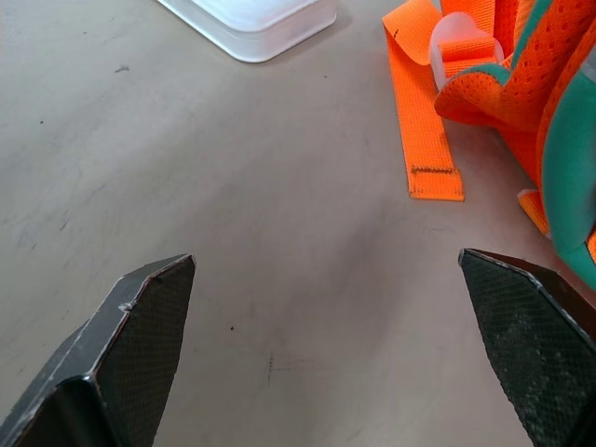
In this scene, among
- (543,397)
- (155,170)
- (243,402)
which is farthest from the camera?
(155,170)

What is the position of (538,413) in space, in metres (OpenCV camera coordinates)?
(0.047, 0.036, 0.069)

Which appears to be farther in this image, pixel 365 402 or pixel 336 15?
pixel 336 15

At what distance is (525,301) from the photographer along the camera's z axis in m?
0.073

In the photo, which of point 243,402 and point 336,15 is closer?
point 243,402

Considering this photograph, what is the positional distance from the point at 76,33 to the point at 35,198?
10.9 centimetres

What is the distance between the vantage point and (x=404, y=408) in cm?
11.6

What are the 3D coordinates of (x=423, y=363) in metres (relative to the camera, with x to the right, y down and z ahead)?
(0.044, 0.047, 0.123)

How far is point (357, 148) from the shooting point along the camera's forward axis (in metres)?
0.172

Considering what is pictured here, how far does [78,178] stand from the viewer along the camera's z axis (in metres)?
0.149

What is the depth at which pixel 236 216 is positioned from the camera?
14.6 centimetres

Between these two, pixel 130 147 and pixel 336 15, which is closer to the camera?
pixel 130 147

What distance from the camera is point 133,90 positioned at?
0.578ft

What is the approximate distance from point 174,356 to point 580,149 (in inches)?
4.81

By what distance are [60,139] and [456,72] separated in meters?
0.176

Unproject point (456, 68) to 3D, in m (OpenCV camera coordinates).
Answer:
(0.076, -0.072, 0.169)

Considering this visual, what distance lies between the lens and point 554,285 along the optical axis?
7.0 centimetres

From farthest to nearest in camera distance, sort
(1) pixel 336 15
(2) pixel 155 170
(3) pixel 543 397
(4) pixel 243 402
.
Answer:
(1) pixel 336 15, (2) pixel 155 170, (4) pixel 243 402, (3) pixel 543 397

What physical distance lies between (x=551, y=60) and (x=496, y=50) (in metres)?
0.070

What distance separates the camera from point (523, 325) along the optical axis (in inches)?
2.90

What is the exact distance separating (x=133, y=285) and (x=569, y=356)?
0.265 feet

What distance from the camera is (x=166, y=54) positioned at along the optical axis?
0.623 ft

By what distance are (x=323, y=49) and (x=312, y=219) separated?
110mm
